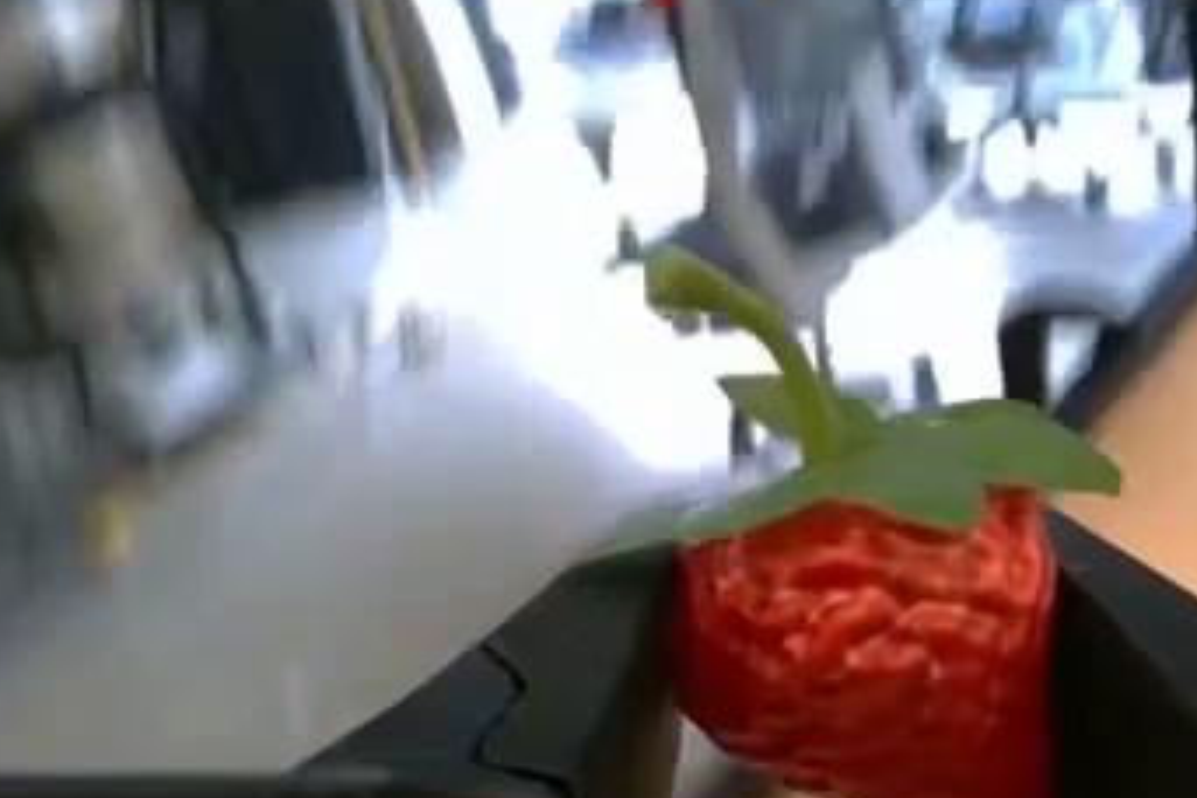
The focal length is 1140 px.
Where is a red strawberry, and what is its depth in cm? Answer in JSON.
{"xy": [862, 614], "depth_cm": 8.3}
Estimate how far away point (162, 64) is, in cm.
353.4
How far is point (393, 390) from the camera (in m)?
3.120
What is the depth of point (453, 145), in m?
4.111
